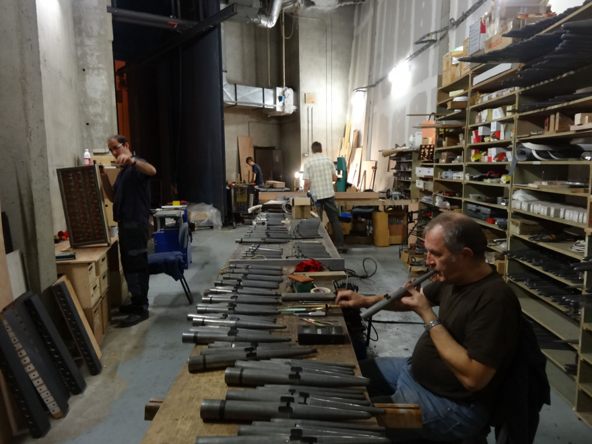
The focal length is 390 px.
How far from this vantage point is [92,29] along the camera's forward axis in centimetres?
506

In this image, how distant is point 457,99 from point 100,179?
381 cm

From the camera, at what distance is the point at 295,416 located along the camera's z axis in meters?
1.08

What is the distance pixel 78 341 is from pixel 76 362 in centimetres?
23

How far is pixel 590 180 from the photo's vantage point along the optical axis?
2.14 m

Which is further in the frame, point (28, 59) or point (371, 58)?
point (371, 58)

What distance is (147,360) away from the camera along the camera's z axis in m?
2.94

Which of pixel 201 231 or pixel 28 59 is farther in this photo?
pixel 201 231

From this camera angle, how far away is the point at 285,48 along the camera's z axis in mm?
11867

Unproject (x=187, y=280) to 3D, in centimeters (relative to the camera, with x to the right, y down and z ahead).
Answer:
(-132, 72, 482)

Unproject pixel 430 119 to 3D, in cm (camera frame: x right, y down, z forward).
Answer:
(219, -167, 643)

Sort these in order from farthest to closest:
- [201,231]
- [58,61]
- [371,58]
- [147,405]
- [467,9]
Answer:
1. [371,58]
2. [201,231]
3. [467,9]
4. [58,61]
5. [147,405]

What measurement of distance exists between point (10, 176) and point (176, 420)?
2037 mm

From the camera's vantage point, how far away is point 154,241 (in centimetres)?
532

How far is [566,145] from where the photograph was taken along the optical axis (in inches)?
117

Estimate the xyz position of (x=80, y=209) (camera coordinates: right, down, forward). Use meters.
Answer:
(-1.83, -0.11, 3.33)

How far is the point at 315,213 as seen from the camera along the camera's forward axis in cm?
579

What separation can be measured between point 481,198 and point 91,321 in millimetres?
3831

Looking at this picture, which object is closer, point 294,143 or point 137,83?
point 137,83

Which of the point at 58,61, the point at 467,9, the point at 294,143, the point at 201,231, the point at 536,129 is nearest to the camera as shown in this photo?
the point at 536,129

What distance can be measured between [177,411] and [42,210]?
77.8 inches

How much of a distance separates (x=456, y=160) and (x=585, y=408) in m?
3.02

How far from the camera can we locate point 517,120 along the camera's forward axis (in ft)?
10.2
